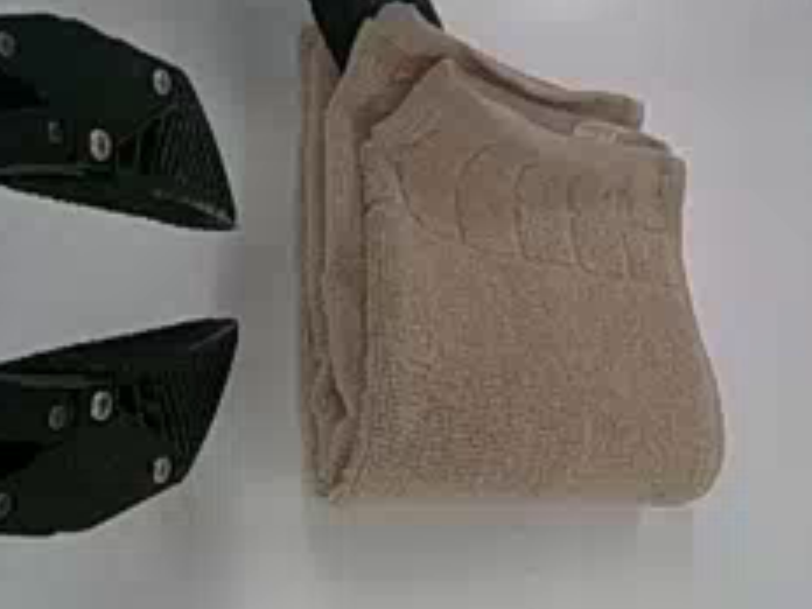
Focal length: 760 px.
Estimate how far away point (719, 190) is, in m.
0.482
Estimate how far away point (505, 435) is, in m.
0.271
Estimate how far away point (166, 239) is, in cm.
26.4
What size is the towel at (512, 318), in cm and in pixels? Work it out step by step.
Actual size ≈ 17.6 cm
Opposite edges: (512, 71), (512, 495)
Apparent size = 495 - 71 = 424 px
